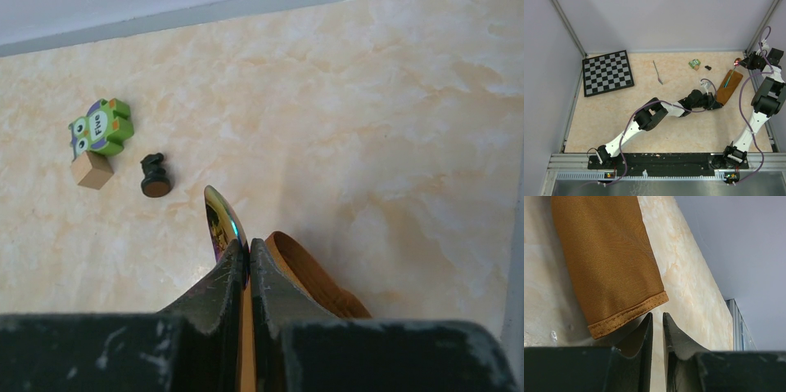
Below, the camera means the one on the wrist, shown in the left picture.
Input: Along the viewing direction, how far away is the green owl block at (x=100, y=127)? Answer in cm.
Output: about 34.0 cm
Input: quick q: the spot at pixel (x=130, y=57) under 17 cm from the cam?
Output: no
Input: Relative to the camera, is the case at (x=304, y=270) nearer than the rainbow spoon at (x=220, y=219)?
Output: no
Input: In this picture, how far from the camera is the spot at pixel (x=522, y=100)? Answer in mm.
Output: about 204 mm
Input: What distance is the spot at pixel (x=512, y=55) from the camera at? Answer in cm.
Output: about 21.1 cm
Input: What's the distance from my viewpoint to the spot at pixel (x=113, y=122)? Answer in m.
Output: about 0.334 m
